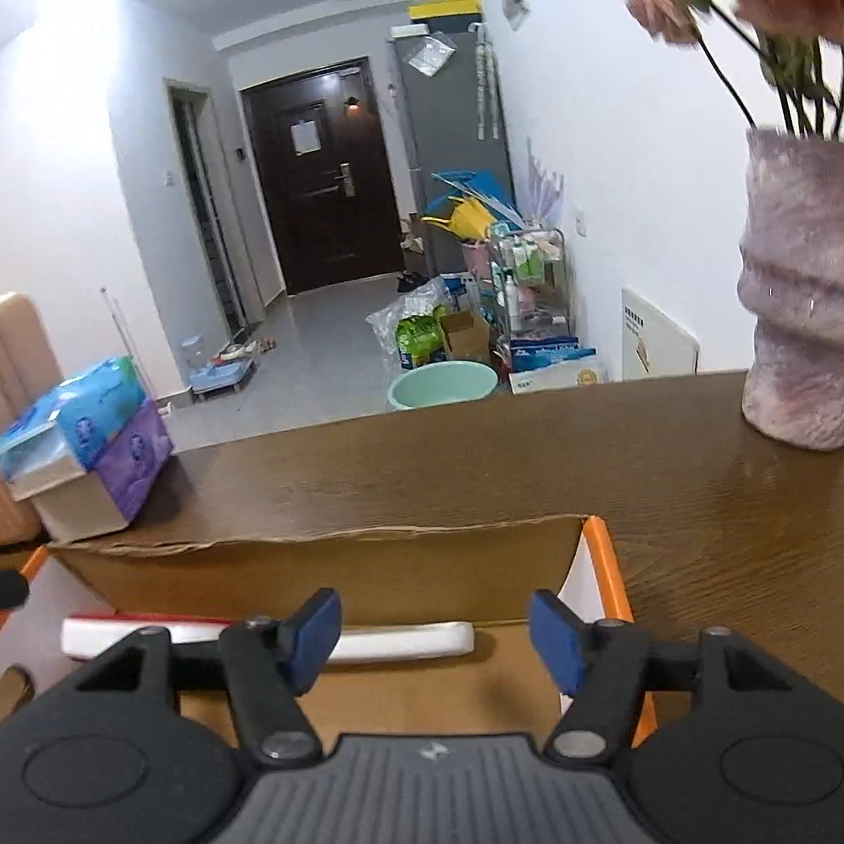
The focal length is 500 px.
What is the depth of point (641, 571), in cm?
25.8
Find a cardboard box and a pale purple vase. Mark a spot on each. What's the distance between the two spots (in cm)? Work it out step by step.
Cardboard box: at (466, 332), depth ~ 205.5 cm
Pale purple vase: at (822, 224), depth ~ 21.2 cm
Offset across the image ~ 48.6 cm
Depth offset = 205.5 - 21.2 = 184.3 cm
Distance = sqrt(offset across the image**2 + depth offset**2) = sqrt(48.6**2 + 184.3**2) = 190.6 cm
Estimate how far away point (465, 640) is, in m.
0.23
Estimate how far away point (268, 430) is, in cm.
220.0
